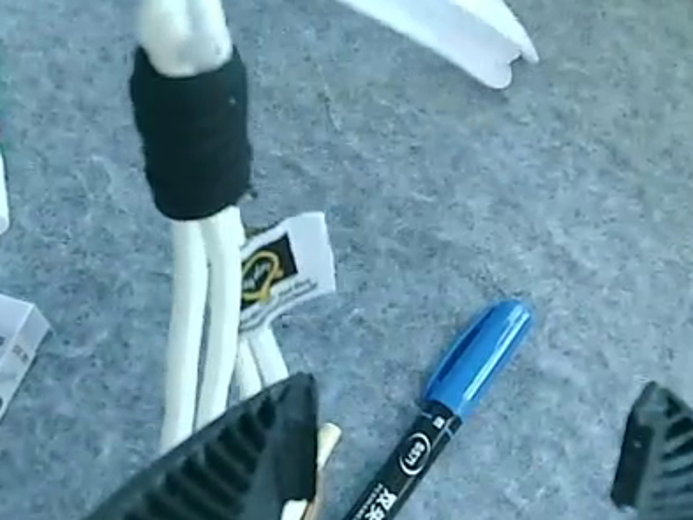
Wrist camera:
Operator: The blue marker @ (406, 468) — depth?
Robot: I'd say 8.3 in.
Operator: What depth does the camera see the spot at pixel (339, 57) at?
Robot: Its depth is about 10.8 in.
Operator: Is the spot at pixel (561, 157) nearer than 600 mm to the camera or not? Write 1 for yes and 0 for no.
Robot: 1
